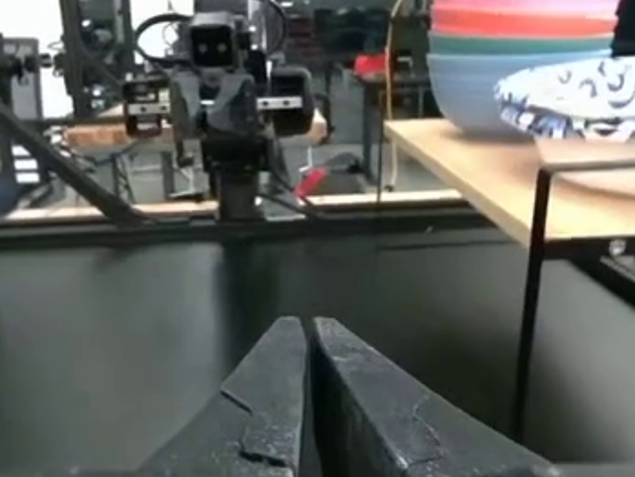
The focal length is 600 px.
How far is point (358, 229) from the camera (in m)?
0.760
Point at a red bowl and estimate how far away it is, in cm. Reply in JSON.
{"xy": [457, 22], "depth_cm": 48.2}
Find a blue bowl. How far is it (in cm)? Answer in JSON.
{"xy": [466, 75], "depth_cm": 47.9}
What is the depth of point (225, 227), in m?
0.759
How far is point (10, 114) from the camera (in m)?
0.716
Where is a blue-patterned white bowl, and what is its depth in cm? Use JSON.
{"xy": [546, 97], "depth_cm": 32.6}
